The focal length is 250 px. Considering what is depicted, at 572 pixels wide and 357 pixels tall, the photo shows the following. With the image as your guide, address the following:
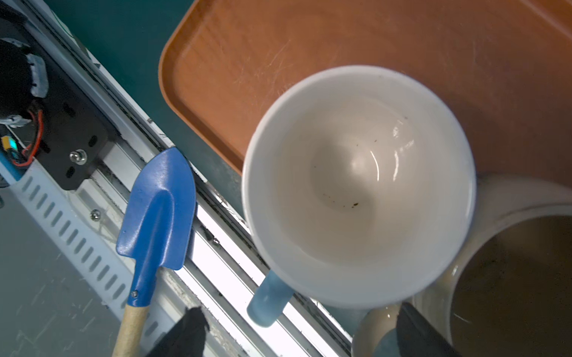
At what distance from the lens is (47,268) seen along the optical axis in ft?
0.800

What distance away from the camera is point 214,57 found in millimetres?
208

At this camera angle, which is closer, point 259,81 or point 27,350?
point 259,81

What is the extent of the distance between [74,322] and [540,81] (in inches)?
16.35

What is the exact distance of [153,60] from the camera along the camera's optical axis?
21.9cm

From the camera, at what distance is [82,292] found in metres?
0.238

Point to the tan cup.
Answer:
(558,299)

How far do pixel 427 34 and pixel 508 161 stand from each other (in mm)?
101

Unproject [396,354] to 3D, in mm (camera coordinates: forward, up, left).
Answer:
(135, -88, -59)

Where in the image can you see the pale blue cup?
(358, 185)

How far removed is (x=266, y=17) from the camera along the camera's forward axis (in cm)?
19.8

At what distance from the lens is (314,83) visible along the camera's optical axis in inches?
3.64

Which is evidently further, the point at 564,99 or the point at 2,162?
the point at 2,162

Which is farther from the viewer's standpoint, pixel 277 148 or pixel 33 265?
pixel 33 265

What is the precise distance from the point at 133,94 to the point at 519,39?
29.7 centimetres

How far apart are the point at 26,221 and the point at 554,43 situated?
447 millimetres

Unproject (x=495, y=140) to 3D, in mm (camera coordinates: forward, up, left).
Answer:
(172, 25, -146)

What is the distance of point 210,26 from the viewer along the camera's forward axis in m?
0.207

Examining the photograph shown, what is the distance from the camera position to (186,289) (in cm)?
22.2
